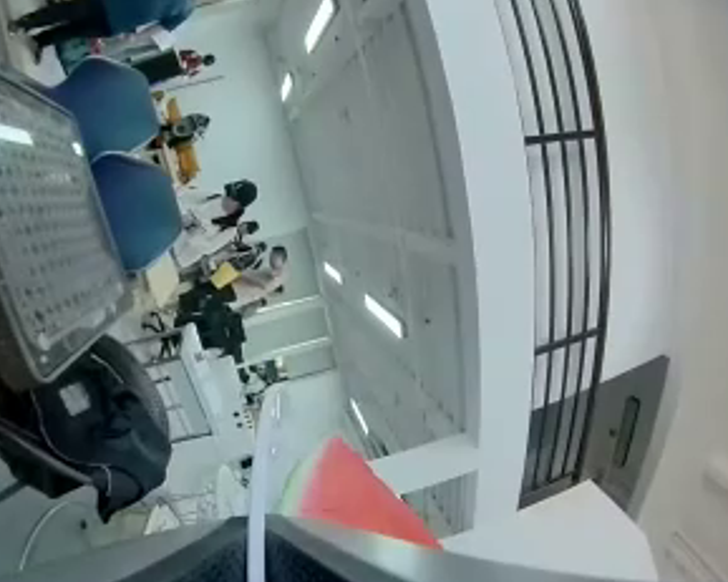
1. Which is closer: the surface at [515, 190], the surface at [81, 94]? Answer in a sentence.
The nearer one is the surface at [81, 94].
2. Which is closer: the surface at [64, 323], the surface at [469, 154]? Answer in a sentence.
The nearer one is the surface at [64, 323].
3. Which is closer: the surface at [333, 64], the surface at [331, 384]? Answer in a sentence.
The nearer one is the surface at [333, 64].
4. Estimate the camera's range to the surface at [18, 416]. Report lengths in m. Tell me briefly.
0.58 metres or so.
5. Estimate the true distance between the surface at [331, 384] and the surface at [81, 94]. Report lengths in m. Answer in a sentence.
I'd say 6.88 metres.
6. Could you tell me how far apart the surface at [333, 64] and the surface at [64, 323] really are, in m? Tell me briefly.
4.54 metres or so.
